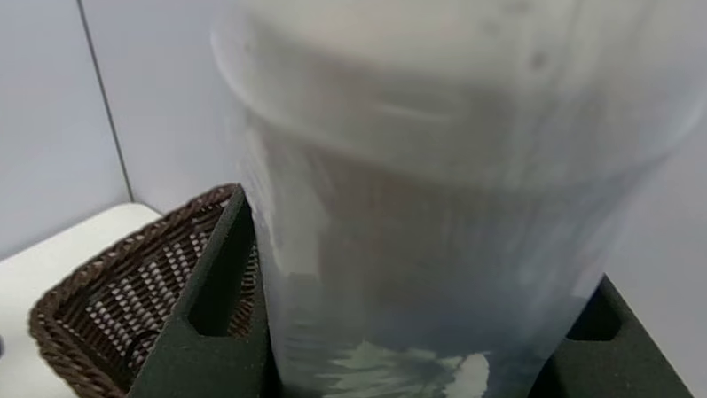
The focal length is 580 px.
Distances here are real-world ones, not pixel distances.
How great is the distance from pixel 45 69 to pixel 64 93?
3.1 centimetres

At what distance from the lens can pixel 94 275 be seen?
0.406 meters

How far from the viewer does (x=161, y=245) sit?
446 millimetres

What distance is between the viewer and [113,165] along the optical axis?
65.2 centimetres

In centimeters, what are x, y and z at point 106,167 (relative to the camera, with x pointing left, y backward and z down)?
(28.2, -64.7, -3.5)

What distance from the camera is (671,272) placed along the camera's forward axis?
294 millimetres

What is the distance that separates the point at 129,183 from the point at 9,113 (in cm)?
16.1

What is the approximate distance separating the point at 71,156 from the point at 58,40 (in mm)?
124

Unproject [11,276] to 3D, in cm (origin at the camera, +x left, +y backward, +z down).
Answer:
(34.9, -57.4, 7.9)

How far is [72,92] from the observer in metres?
0.588

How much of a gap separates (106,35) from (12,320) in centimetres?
28.7

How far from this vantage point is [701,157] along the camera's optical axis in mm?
264

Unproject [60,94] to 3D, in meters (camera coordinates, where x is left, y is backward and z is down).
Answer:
(0.302, -0.579, -0.108)

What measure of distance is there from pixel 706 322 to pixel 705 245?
1.68 inches

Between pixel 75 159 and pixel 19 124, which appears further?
pixel 75 159

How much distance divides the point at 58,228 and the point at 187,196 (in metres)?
0.160

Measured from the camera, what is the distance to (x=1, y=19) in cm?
51.1

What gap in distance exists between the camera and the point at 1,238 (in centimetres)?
58.3

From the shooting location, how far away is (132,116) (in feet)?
1.991
